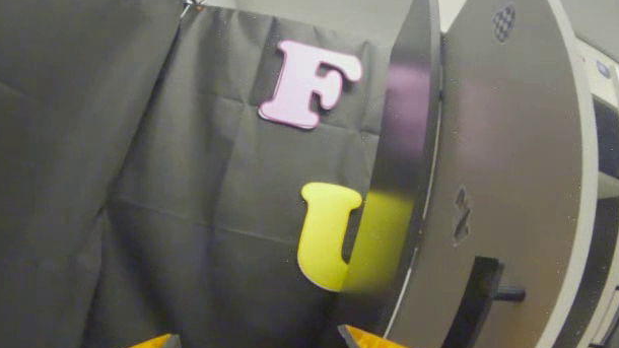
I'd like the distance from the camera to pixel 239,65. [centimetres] 100.2 centimeters
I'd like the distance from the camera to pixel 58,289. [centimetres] 54.8 centimeters
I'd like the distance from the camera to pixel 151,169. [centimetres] 81.3 centimeters
